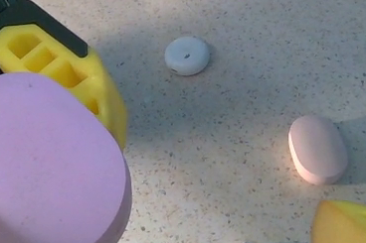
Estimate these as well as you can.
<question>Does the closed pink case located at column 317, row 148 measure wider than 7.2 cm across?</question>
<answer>no</answer>
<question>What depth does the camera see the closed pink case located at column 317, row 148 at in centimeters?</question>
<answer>32.1 cm</answer>
